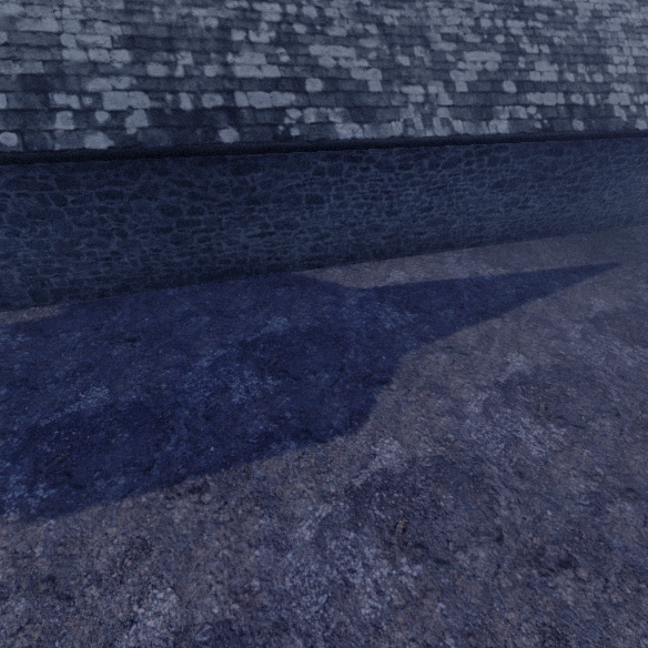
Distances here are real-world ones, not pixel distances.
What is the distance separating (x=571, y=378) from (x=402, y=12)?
808cm

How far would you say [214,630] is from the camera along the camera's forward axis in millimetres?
3640

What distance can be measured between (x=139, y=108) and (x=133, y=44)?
3.53ft

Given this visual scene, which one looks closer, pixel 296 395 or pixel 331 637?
pixel 331 637

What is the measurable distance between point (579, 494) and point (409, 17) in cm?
932

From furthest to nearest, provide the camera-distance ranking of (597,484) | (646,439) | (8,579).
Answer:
(646,439) > (597,484) > (8,579)

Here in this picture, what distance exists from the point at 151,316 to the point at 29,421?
2598 millimetres

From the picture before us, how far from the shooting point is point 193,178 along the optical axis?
6.57m

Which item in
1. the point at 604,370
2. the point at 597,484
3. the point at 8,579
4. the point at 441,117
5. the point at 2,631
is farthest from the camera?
the point at 441,117

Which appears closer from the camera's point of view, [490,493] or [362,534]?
[362,534]

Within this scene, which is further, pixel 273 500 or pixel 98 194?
pixel 98 194

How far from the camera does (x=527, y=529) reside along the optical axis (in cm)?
447

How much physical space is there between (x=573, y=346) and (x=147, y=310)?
8668mm

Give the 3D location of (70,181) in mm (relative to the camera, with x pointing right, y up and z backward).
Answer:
(-4205, 2361, -6038)

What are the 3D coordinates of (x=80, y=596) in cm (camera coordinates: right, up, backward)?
(-262, -294, -382)

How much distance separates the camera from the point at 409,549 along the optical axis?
426 centimetres

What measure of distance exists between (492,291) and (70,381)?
870cm

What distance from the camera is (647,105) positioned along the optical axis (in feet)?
29.1

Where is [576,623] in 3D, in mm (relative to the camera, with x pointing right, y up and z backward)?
(2782, -3296, -3781)

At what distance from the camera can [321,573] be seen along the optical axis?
4049 mm

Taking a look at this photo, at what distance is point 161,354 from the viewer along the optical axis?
254 inches

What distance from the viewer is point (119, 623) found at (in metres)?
3.66

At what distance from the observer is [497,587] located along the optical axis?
4.00 m
